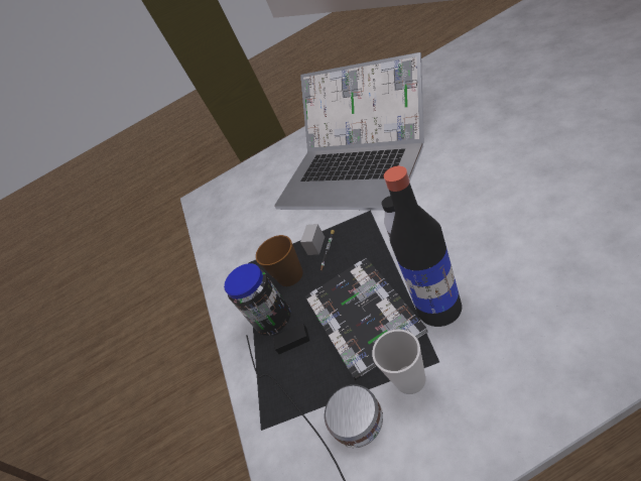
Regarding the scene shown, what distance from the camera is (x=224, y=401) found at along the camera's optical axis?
183.3 centimetres

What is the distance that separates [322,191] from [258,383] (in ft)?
1.662

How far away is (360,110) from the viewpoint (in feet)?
3.755

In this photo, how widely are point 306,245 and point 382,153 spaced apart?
34.0cm

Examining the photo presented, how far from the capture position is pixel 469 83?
1210 mm

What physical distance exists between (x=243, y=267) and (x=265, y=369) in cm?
19.1

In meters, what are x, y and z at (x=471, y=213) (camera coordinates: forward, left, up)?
(0.876, -0.303, 0.055)

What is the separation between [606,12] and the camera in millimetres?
1196

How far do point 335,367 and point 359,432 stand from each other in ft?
0.466

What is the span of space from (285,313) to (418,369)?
1.003 feet

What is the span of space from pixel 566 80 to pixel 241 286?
0.920m

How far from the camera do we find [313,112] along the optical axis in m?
1.217

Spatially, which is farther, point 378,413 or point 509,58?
point 509,58

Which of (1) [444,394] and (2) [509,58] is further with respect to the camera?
(2) [509,58]

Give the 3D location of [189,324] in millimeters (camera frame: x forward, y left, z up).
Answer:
(2239, 670, -428)

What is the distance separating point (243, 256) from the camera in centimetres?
105.4

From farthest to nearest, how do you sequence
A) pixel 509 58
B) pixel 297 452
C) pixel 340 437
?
pixel 509 58 → pixel 297 452 → pixel 340 437

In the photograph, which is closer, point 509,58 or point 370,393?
point 370,393

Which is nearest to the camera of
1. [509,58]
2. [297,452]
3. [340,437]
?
[340,437]

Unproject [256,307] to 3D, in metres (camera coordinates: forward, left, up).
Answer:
(0.786, 0.116, -0.120)

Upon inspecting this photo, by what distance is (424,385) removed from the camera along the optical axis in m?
0.669

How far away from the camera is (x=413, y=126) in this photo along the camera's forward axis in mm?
1081

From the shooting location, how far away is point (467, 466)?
1.882 ft
